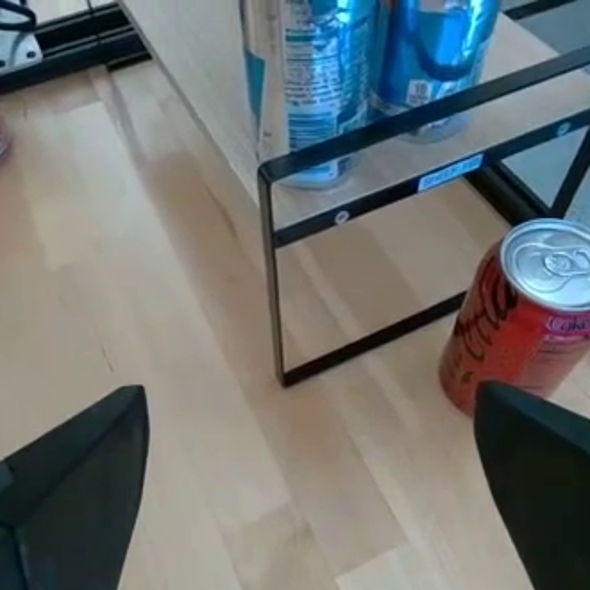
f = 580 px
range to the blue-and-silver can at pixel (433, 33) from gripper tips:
0.20 m
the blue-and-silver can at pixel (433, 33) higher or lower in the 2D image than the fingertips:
higher
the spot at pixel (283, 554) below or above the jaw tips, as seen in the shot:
below
